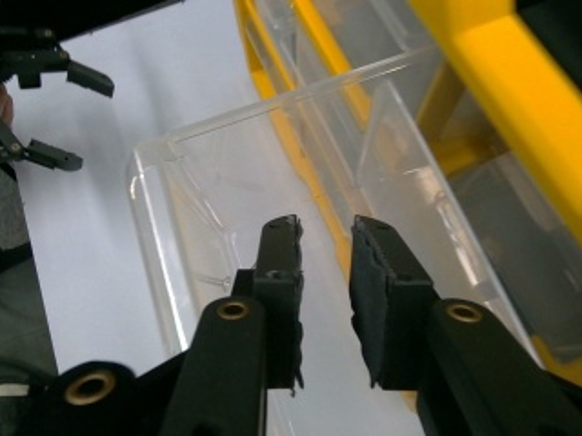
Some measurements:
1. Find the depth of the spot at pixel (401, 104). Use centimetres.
11.3
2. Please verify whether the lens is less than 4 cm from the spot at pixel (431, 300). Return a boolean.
False
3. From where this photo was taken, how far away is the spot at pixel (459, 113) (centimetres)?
15.7
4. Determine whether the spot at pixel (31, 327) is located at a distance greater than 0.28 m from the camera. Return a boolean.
True
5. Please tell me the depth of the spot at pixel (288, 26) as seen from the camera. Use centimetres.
24.9
